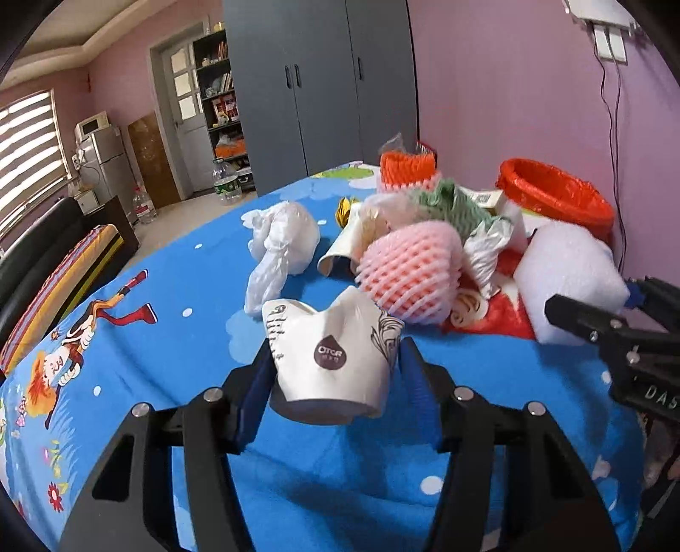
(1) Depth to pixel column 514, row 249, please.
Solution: Roughly 23.5 cm
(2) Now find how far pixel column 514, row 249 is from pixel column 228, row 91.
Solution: Roughly 253.1 cm
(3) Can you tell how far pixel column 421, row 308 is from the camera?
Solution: Roughly 16.9 cm
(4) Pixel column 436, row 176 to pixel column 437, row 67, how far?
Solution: Roughly 131.2 cm
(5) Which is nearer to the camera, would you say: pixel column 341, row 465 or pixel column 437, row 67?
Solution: Pixel column 341, row 465
